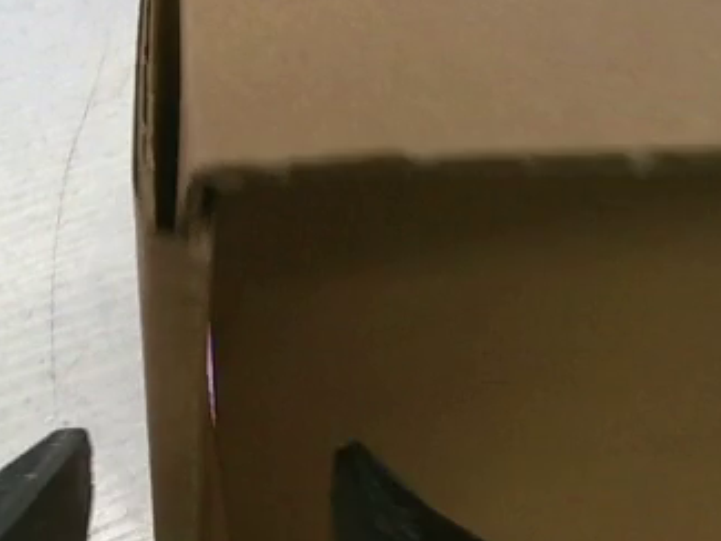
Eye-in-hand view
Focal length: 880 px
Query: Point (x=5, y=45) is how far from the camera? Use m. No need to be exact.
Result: 0.29 metres
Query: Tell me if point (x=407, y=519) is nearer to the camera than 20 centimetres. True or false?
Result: true
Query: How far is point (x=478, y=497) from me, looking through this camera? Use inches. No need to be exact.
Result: 8 inches
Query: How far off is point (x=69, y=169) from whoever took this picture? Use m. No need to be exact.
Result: 0.27 metres
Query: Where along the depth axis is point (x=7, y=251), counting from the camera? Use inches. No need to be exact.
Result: 10 inches
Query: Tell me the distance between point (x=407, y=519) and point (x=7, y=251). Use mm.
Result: 197 millimetres
